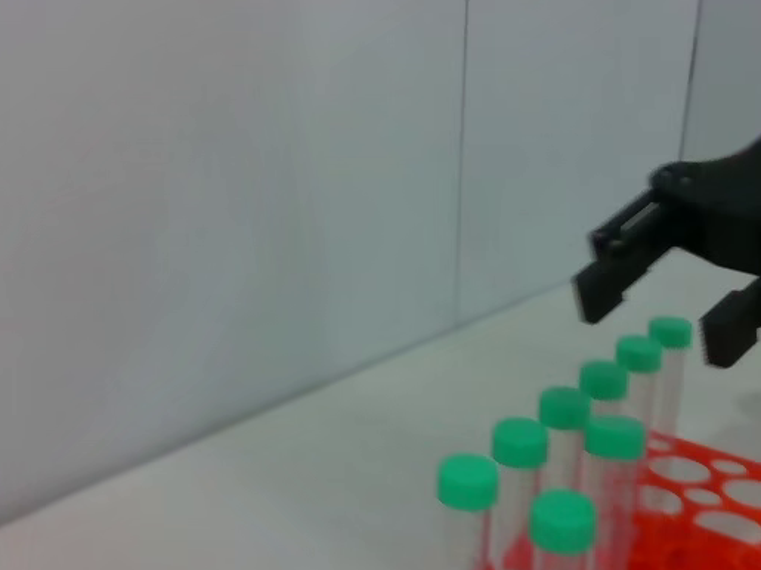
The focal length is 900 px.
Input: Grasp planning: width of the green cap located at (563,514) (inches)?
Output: I'd put it at 0.8in.
